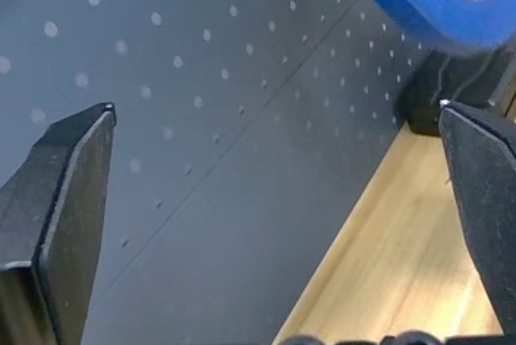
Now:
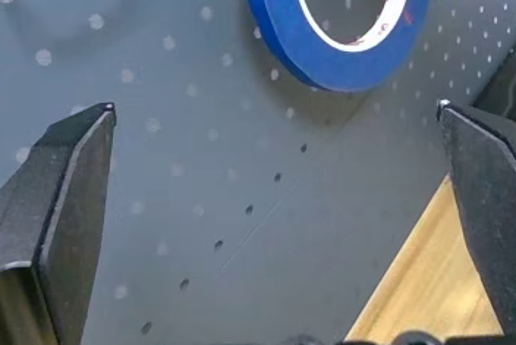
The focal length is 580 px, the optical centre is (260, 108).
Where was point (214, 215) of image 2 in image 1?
[117, 208]
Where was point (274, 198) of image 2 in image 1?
[186, 190]
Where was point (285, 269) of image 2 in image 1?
[203, 263]
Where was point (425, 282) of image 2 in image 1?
[362, 272]
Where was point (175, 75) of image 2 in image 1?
[61, 63]
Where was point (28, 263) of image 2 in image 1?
on the gripper
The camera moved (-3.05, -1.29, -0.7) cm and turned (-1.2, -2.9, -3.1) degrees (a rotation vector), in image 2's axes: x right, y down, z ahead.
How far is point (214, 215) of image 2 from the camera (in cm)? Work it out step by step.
Same point in image 1: (117, 208)
Lens distortion: small
With the camera's turn undone = (117, 208) rotated by (1.2, 2.9, 3.1) degrees = (143, 188)
Shift in x = 143 - 214 = -71 px
Pixels from centre = 143 - 260 = -117 px
Depth = (focal length × move right - pixels from centre × move ahead) / shift = (580 × (-3.05) - (-117) × (-0.7)) / (-71) = (-1769 - 81.9) / (-71) = -1850.9 / (-71) = 26.1 cm
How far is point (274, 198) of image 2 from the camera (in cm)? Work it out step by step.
Same point in image 1: (186, 190)
Lens distortion: small
With the camera's turn undone = (186, 190) rotated by (1.2, 2.9, 3.1) degrees = (212, 174)
Shift in x = 212 - 274 = -62 px
Pixels from centre = 212 - 260 = -48 px
Depth = (focal length × move right - pixels from centre × move ahead) / shift = (580 × (-3.05) - (-48) × (-0.7)) / (-62) = (-1769 - 33.6) / (-62) = -1802.6 / (-62) = 29.1 cm
